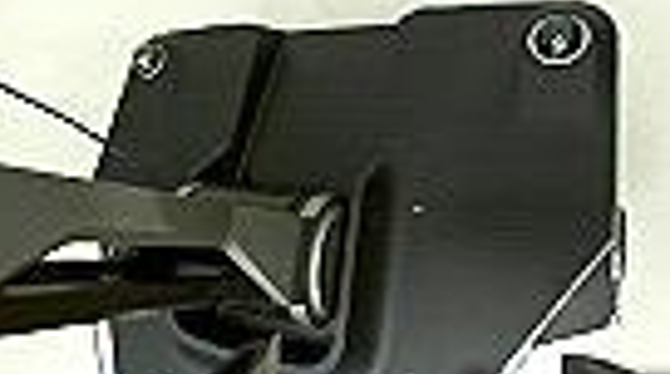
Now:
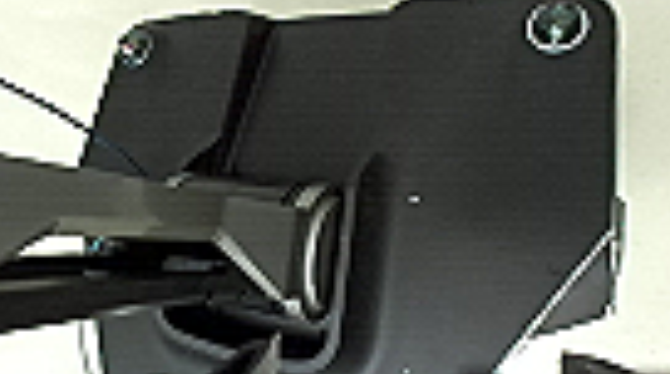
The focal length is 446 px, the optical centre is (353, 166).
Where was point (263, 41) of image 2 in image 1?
[273, 53]
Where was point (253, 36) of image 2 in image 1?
[263, 50]
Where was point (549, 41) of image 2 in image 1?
[550, 56]
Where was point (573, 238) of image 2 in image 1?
[574, 248]
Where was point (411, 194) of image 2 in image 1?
[415, 204]
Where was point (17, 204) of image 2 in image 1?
[43, 213]
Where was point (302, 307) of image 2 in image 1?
[307, 312]
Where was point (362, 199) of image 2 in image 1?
[366, 209]
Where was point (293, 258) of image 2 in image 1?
[298, 264]
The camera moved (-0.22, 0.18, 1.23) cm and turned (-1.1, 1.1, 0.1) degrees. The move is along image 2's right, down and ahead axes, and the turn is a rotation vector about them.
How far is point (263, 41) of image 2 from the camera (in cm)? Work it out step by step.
In image 1: (273, 53)
Lens distortion: small
Corrected for the turn = (273, 53) rotated by (1.1, -1.1, -0.1) degrees = (263, 44)
Disparity in y = 44 - 41 = 3 px, too small to triangulate
Depth ≈ 58.8 cm
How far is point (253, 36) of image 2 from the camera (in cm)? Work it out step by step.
In image 1: (263, 50)
Lens distortion: small
Corrected for the turn = (263, 50) rotated by (1.1, -1.1, -0.1) degrees = (253, 40)
Disparity in y = 40 - 36 = 4 px, too small to triangulate
Depth ≈ 57.5 cm
